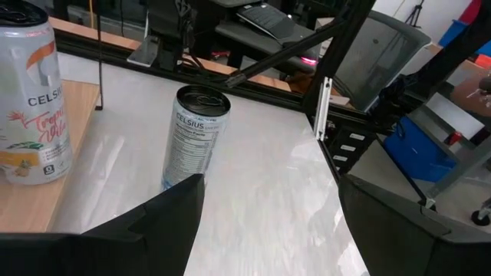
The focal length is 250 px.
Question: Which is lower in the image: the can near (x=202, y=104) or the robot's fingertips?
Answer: the robot's fingertips

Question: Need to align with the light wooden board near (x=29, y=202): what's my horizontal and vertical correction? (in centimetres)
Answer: left: 20.8, down: 7.4

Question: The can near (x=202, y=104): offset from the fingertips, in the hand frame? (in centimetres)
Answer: left: 5.4, up: 0.7, forward: 13.7

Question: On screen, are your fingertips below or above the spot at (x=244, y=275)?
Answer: above

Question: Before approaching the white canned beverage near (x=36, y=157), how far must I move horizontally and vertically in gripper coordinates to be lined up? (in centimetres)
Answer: left: 19.6, down: 3.2

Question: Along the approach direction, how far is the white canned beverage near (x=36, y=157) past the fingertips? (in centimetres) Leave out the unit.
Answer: 10.0

